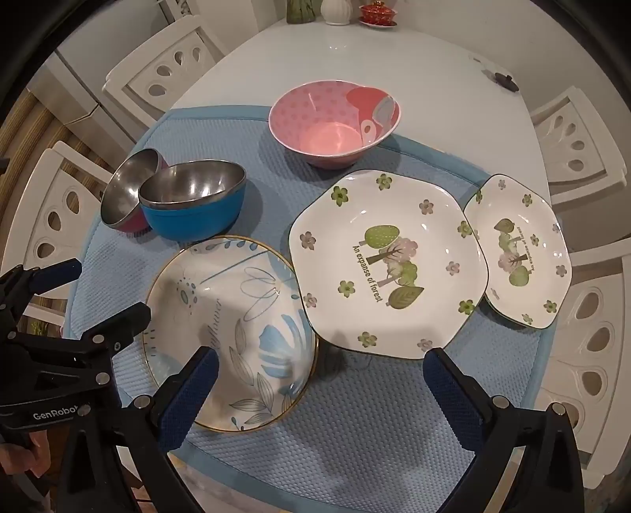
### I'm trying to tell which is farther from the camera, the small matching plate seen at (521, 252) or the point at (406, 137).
The point at (406, 137) is more distant.

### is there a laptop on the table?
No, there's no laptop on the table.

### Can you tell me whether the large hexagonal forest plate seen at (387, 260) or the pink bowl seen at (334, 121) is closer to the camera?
It looks like the large hexagonal forest plate is nearer.

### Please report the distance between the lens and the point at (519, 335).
20.4 cm, roughly.

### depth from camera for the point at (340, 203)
24.1 cm.

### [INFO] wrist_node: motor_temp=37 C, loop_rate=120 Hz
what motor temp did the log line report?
37 C

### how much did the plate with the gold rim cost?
Can't tell from the photo.

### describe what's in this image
Black gripper jaws reach over a white table with a blue mat holding patterned plates, a pink bowl and two metal-lined bowls, with white chairs around it.

